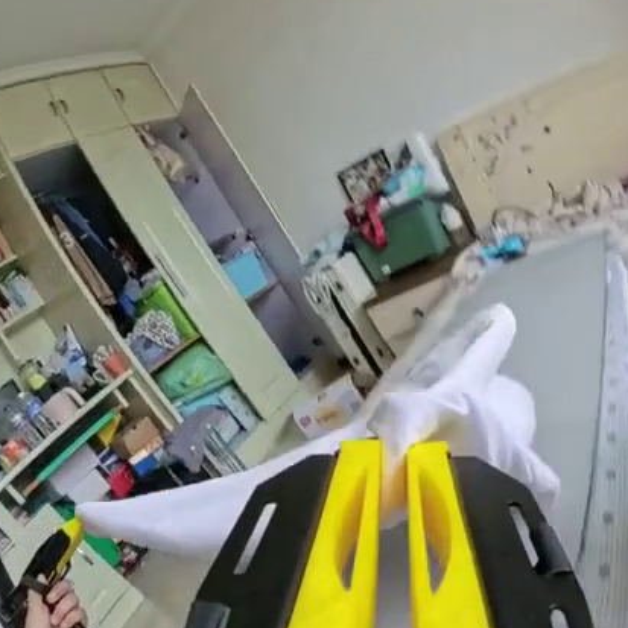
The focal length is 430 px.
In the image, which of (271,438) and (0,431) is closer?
(0,431)

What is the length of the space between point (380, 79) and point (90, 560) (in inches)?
117.28

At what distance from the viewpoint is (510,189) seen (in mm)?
2136

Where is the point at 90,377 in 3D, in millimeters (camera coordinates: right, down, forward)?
(-1290, 289, 2337)

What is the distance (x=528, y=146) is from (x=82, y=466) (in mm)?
2921

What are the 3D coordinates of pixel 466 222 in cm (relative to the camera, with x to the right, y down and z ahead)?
(81.2, -53.4, 232.4)

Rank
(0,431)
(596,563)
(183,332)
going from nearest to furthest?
1. (596,563)
2. (0,431)
3. (183,332)

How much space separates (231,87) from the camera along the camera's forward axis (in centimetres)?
289.3

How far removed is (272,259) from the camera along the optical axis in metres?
3.298

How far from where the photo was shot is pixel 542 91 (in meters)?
1.937

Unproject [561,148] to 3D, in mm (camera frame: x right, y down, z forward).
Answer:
(1175, -913, 1938)

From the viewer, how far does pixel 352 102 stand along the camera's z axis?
2.548m

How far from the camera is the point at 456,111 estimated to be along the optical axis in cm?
225.3

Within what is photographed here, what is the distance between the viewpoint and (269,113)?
2.839 m

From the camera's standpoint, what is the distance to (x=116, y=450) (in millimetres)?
2337

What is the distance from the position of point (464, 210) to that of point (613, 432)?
6.882ft

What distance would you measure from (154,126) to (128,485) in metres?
2.452

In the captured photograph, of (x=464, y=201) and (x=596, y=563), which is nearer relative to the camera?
(x=596, y=563)

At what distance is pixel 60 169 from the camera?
2575 mm

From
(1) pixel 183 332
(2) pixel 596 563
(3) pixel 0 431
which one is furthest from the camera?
(1) pixel 183 332

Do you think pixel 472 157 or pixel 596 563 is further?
pixel 472 157

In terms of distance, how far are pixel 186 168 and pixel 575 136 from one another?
99.33 inches

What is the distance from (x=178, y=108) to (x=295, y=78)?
100.5cm
